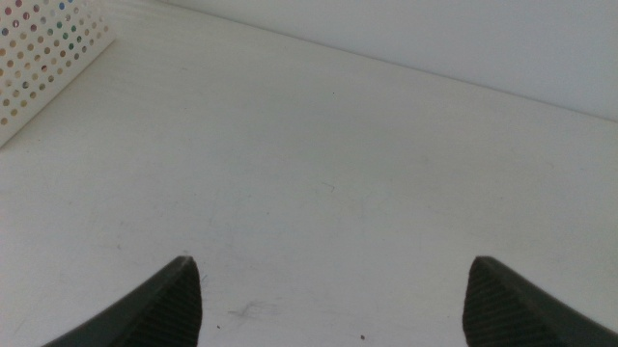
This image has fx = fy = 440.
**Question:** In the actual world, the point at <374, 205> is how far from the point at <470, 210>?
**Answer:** About 3.9 inches.

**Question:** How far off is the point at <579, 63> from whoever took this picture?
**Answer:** About 18.5 inches.

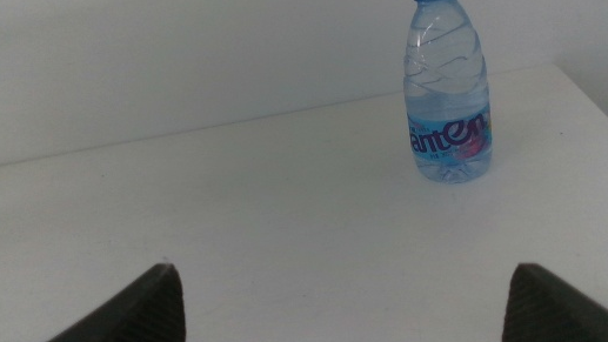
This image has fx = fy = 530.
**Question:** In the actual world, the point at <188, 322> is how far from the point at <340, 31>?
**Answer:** About 14.3 inches.

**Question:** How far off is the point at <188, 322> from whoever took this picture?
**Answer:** About 14.5 inches.

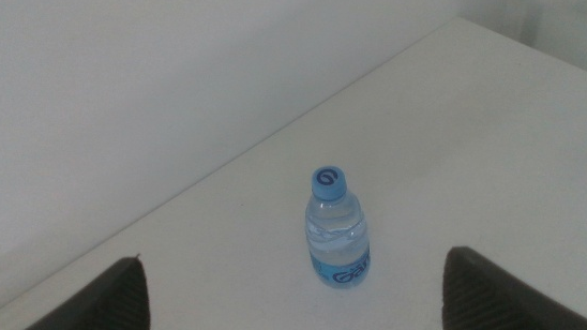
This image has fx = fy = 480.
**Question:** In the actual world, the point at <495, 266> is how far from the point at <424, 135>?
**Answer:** About 24.0 inches.

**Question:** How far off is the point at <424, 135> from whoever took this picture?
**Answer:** About 27.3 inches.

